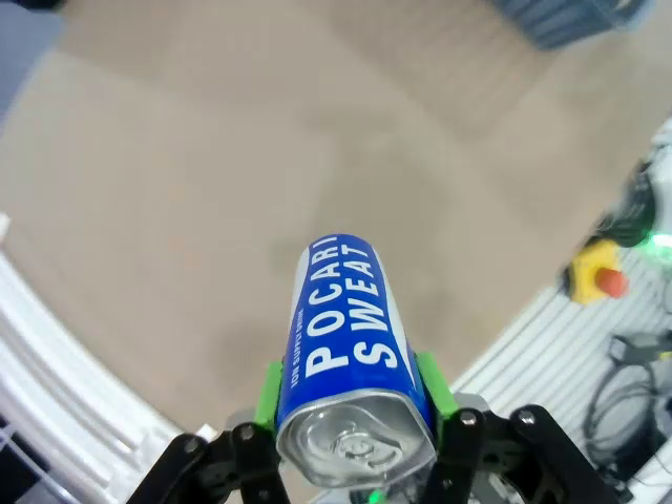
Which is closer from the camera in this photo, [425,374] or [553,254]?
[425,374]

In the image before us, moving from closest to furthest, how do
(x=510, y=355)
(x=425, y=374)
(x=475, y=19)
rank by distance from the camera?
(x=425, y=374), (x=475, y=19), (x=510, y=355)

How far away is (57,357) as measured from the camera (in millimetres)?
366

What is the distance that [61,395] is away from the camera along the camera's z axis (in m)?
0.38

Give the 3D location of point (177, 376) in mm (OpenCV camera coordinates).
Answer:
(-171, 127, 375)

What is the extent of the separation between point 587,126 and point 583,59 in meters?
0.08

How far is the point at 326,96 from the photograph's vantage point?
1.051 ft

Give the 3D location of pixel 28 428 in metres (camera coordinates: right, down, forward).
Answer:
(-0.467, 0.259, 0.401)

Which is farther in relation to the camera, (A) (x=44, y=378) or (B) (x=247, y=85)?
(A) (x=44, y=378)

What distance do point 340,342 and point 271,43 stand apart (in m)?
0.30

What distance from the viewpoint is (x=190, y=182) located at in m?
0.33

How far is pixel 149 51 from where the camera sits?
30.5cm

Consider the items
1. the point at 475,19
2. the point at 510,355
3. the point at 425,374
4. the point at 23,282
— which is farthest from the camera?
the point at 510,355

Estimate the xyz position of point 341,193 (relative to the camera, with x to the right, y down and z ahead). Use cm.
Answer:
(0.5, -5.8, 33.8)

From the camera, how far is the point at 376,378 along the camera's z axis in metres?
0.10

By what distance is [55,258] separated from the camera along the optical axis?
0.35 metres

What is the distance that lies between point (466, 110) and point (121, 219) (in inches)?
13.81

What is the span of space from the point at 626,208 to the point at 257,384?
574 millimetres

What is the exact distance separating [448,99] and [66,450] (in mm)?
655

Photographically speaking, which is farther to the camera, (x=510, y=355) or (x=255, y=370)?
(x=510, y=355)

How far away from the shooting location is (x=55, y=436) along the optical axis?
0.40 m

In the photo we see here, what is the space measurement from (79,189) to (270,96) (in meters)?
0.22

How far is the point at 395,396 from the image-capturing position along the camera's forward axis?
0.10 m
